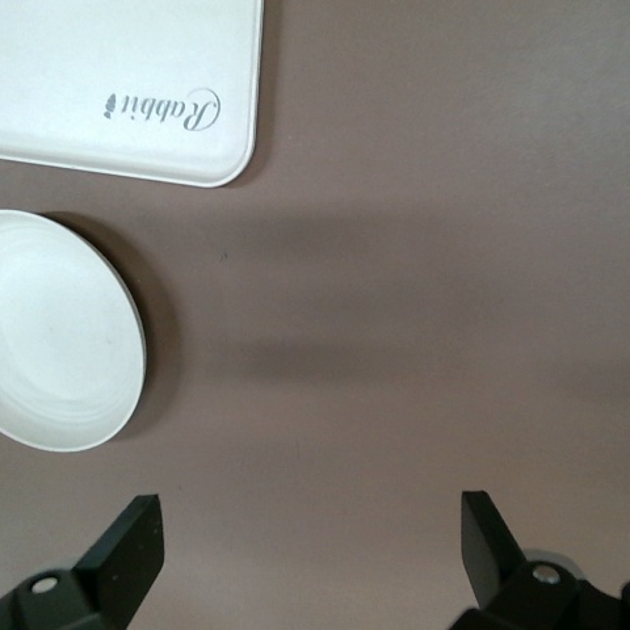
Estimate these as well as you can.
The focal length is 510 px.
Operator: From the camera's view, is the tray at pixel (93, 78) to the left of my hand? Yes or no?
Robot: Yes.
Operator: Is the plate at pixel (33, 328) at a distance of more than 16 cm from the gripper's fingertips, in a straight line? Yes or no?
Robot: Yes.
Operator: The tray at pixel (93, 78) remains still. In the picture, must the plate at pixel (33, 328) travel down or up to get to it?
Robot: Up.
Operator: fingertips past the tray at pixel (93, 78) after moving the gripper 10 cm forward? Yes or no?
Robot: No.
